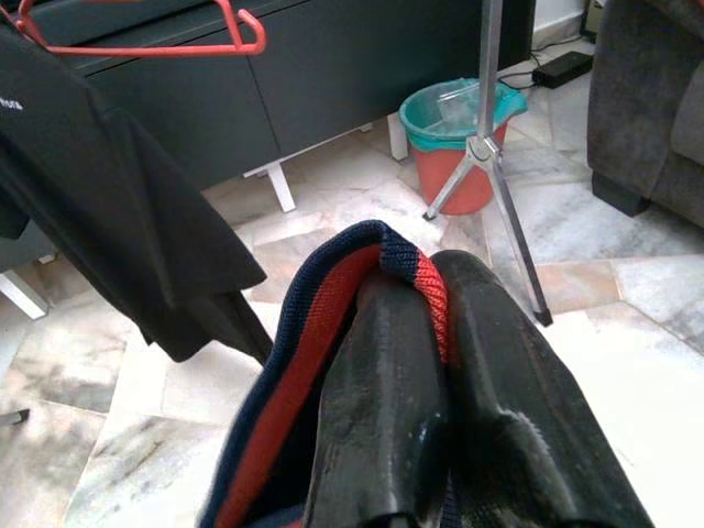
camera distance difference the point at <639, 378> vs the point at <167, 185> ... 38 cm
camera distance difference the point at <332, 40> vs the point at <193, 466> ... 14 cm
camera distance difference the point at <257, 391> vs the point at <497, 330> ... 3 cm
3D dist the point at <497, 330> to the point at <332, 40> ... 104 cm
the point at <629, 273> depth ... 95 cm
distance the point at <193, 466> to the point at <629, 273> ... 97 cm
distance from the point at <639, 378> to the point at <167, 185> ... 84 cm
